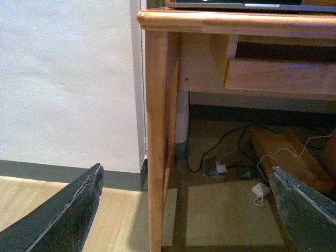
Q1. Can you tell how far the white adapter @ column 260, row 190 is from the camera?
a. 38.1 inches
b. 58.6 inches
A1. a. 38.1 inches

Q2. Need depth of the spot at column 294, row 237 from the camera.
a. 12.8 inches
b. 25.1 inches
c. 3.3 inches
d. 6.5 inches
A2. c. 3.3 inches

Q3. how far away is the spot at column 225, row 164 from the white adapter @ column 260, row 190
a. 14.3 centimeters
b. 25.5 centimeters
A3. b. 25.5 centimeters

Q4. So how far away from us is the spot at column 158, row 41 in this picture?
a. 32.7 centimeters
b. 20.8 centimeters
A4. a. 32.7 centimeters

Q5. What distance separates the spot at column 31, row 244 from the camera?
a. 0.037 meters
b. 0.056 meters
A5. b. 0.056 meters

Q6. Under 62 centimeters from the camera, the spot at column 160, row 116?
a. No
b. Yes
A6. b. Yes

